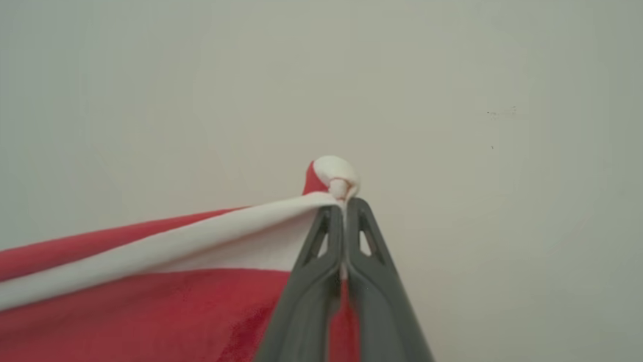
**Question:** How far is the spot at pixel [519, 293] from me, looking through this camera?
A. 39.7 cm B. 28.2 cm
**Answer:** B.

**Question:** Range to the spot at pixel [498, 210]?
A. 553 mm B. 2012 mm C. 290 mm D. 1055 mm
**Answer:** C.

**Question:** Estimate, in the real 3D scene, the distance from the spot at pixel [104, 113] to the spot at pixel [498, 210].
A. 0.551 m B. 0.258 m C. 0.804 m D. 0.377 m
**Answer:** D.

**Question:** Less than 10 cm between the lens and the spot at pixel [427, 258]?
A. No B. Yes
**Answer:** A.

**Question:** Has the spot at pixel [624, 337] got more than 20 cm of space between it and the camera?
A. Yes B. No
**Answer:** A.

